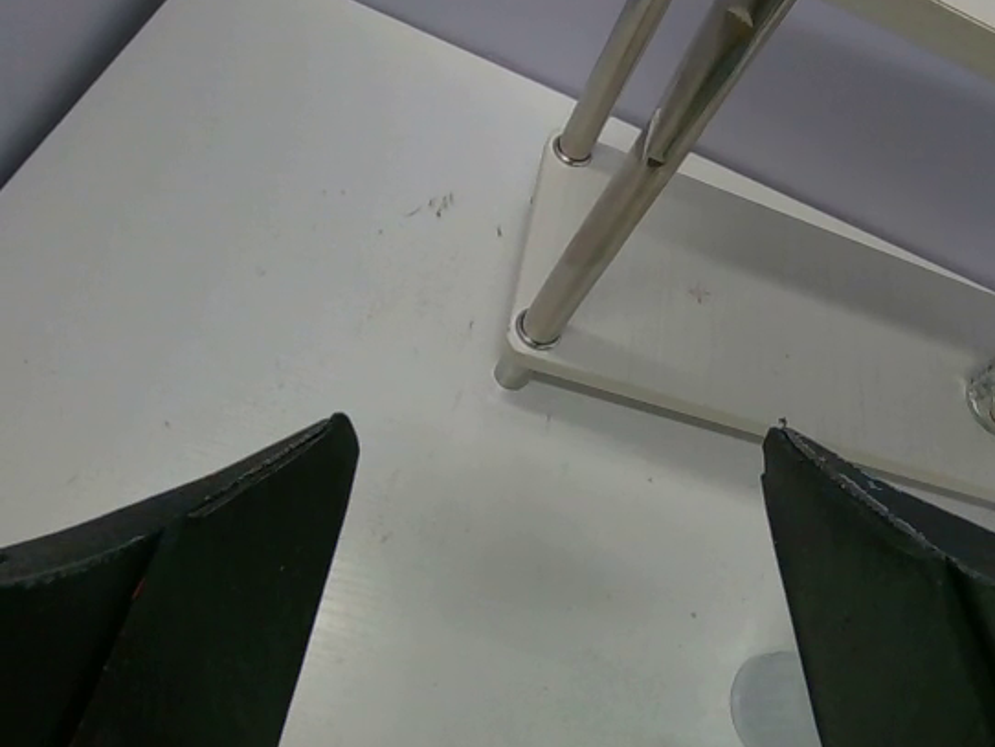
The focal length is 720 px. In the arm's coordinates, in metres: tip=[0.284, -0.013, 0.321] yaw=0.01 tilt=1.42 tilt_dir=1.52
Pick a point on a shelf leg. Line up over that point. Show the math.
Shelf leg: pixel (570, 144)
Going straight down, the gripper lands at: (369, 647)
Offset right in the image ≈ 0.077 m
Offset up in the image ≈ 0.334 m
Image right, in the arm's axes = (cos(yaw), sin(yaw)) = (cos(0.01), sin(0.01)) = (1.000, 0.010)
Image up, in the arm's axes = (-sin(yaw), cos(yaw)) = (-0.010, 1.000)
Move = offset right × image right + offset up × image up = 0.077 × (1.000, 0.010) + 0.334 × (-0.010, 1.000) = (0.074, 0.335) m
Target = tip + move = (0.284, -0.013) + (0.074, 0.335) = (0.358, 0.322) m
Length of the move = √(0.074² + 0.335²) = 0.343 m
Lined up before moving (within 0.02 m)? 0.343 ≥ 0.02, so no
